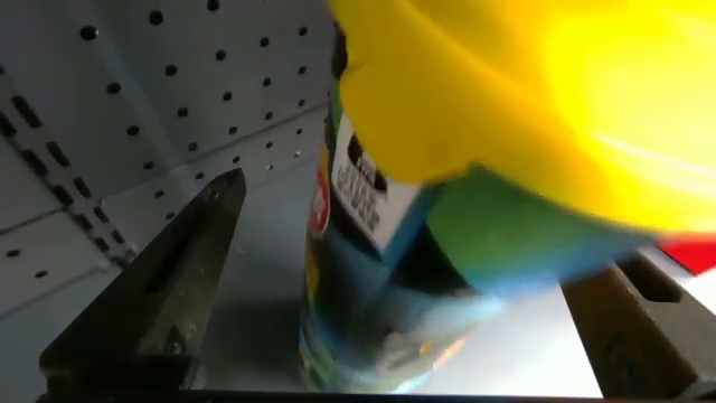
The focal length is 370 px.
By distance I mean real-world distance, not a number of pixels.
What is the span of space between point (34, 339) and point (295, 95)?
0.199 m

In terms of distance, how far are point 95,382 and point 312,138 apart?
0.232 metres

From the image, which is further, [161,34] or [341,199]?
[161,34]

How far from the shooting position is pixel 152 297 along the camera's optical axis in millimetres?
75

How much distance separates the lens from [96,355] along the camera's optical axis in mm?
63

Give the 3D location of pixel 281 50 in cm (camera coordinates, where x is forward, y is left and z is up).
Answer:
(20.7, 4.1, 8.8)

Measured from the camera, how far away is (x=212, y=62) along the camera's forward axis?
0.183 m

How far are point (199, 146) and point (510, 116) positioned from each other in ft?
0.670

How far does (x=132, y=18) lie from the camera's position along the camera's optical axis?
0.146 m

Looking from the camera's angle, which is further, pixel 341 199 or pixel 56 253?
pixel 56 253

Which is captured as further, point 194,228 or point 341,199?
point 194,228

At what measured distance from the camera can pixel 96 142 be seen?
173mm

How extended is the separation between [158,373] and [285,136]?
207 mm

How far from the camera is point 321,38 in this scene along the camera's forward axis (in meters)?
0.221

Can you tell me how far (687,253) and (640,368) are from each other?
266 mm

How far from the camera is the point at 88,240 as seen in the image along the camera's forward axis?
209 mm

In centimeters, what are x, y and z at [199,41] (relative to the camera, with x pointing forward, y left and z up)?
(17.1, 7.1, 7.7)

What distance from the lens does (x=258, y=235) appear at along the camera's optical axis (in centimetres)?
24.9

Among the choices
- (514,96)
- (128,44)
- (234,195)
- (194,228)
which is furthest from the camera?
(128,44)

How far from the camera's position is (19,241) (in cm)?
18.1

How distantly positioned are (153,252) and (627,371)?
10.9 centimetres

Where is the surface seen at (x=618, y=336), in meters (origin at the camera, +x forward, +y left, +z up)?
(0.083, -0.059, -0.029)

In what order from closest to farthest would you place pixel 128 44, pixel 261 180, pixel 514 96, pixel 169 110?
pixel 514 96 → pixel 128 44 → pixel 169 110 → pixel 261 180
